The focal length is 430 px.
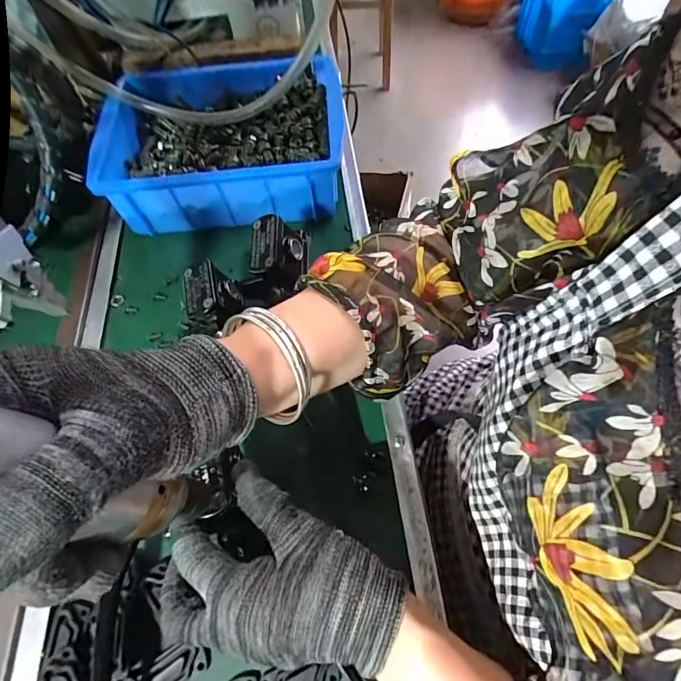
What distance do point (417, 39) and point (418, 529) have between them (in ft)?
5.44

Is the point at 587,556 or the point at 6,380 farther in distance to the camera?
the point at 587,556

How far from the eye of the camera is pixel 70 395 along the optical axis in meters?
0.14

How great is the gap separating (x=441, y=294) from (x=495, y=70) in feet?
6.27

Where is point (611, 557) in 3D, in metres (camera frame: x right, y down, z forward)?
(0.105, 0.084, 0.166)

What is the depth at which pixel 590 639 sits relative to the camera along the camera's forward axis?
171mm

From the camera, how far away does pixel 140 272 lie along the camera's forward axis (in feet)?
1.44

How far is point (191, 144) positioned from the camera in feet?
1.57

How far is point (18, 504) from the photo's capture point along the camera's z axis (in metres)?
0.11

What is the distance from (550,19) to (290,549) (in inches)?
76.52

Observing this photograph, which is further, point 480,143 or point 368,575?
point 480,143

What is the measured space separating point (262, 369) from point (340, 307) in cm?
5.6

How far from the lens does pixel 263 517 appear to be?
25.0cm

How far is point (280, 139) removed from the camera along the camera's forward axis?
452 mm

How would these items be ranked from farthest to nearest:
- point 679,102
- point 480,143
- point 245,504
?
point 480,143 > point 245,504 > point 679,102

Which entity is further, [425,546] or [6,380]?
[425,546]

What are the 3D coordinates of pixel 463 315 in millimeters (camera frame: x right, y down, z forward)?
(82, -17, 284)

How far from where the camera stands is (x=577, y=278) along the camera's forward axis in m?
0.21

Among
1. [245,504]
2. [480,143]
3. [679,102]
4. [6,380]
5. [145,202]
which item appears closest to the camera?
[6,380]

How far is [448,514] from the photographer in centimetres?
35.0

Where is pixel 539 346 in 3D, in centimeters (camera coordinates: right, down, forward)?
(10.3, 0.3, 22.2)

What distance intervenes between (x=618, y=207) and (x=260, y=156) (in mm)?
350

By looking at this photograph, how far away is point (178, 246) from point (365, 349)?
30.7 cm
